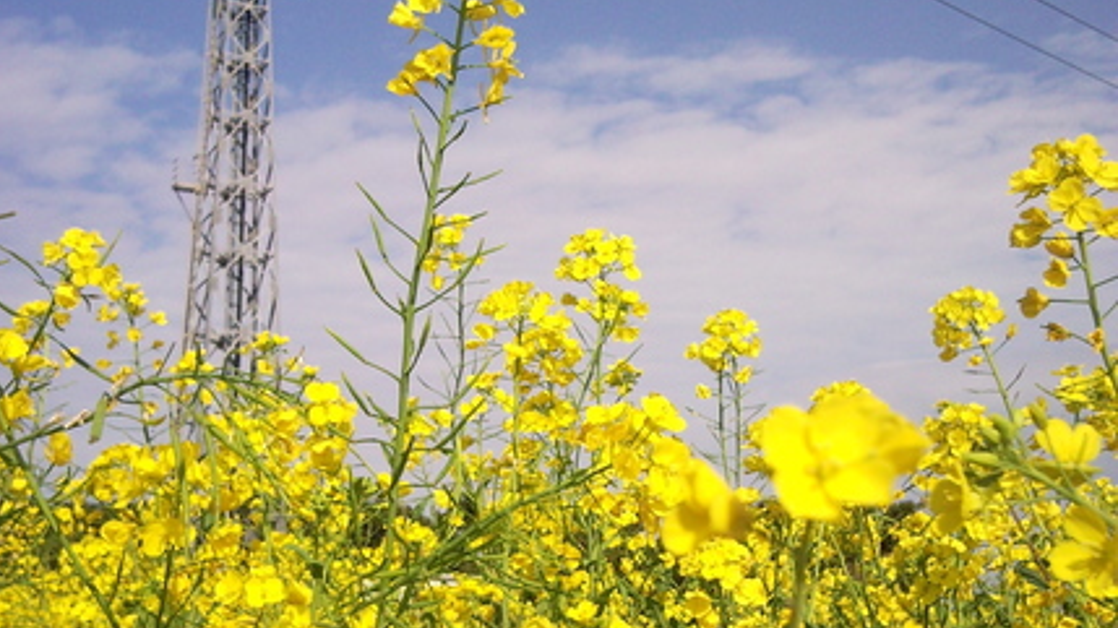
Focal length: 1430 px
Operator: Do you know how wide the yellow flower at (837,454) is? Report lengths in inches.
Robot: 0.9
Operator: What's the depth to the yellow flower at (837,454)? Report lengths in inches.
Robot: 8.0
